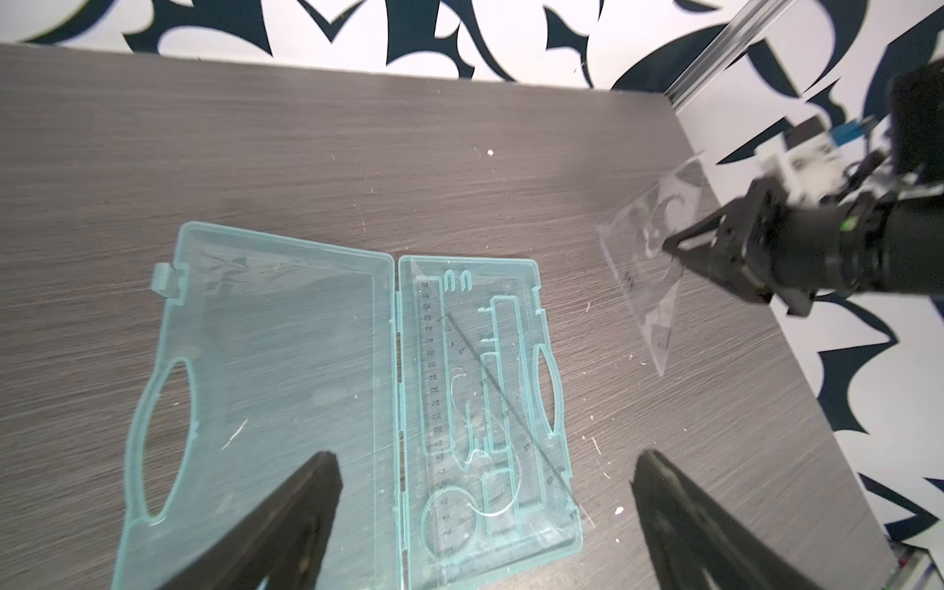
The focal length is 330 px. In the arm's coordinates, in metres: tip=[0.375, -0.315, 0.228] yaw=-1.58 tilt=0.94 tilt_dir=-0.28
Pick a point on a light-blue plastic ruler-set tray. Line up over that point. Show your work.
Light-blue plastic ruler-set tray: at (290, 316)
Spot straight below the gripper: (390, 454)
Error right in the picture ≈ -0.094 m
Error up in the picture ≈ 0.099 m
Picture right, in the arm's axes = (cos(yaw), sin(yaw)) = (cos(-1.58), sin(-1.58)) = (-0.009, -1.000)
Picture up, in the arm's axes = (-sin(yaw), cos(yaw)) = (1.000, -0.009)
Move = error right · picture right + error up · picture up = -0.094 · (-0.009, -1.000) + 0.099 · (1.000, -0.009) = (0.100, 0.093) m
Goal = tip + move = (0.375, -0.315) + (0.100, 0.093) = (0.475, -0.222) m
Length of the move = √(0.100² + 0.093²) = 0.137 m
Lined up before the move (within 0.02 m)? 0.137 ≥ 0.02, so no
